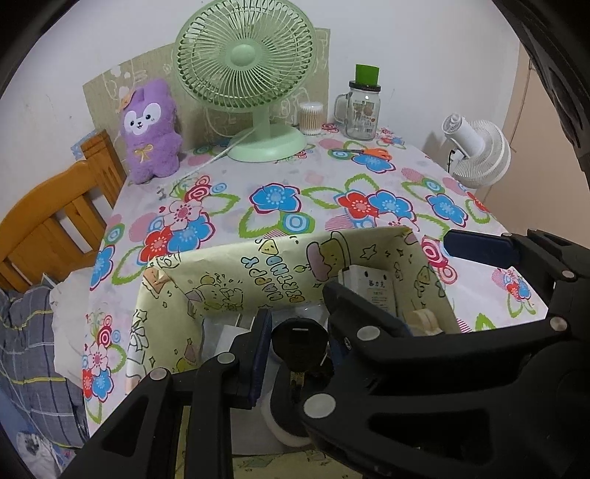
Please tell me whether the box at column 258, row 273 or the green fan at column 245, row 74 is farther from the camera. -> green fan
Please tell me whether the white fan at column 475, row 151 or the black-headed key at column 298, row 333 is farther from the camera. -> white fan
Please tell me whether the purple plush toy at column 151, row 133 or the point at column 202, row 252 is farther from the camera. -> purple plush toy at column 151, row 133
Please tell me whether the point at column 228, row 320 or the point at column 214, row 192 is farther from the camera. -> point at column 214, row 192
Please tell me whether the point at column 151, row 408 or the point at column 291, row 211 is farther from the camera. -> point at column 291, row 211
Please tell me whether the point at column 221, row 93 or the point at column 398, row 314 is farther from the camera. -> point at column 221, row 93
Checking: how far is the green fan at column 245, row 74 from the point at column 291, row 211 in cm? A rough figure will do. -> 22
